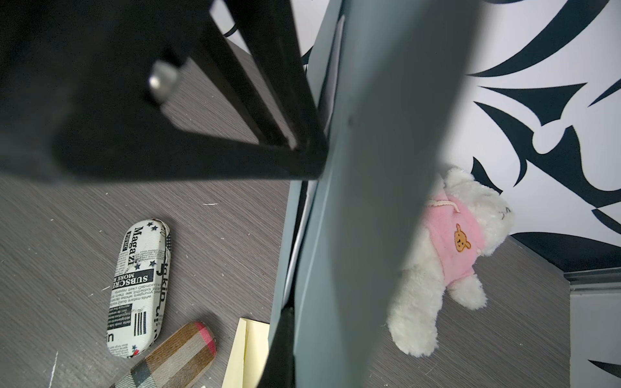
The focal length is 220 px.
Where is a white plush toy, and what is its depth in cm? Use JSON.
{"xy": [466, 222], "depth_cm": 33.8}
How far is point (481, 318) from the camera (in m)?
0.38
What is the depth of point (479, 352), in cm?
36.0
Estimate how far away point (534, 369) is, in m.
0.37
